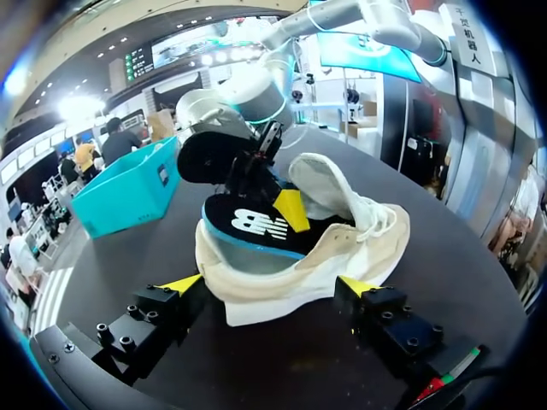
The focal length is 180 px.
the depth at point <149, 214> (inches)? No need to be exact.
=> 14
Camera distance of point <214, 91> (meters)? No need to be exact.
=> 0.27
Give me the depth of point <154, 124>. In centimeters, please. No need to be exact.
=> 151
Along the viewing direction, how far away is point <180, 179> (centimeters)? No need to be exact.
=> 55
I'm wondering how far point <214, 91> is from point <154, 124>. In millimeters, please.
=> 1852
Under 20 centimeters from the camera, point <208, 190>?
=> Nope.
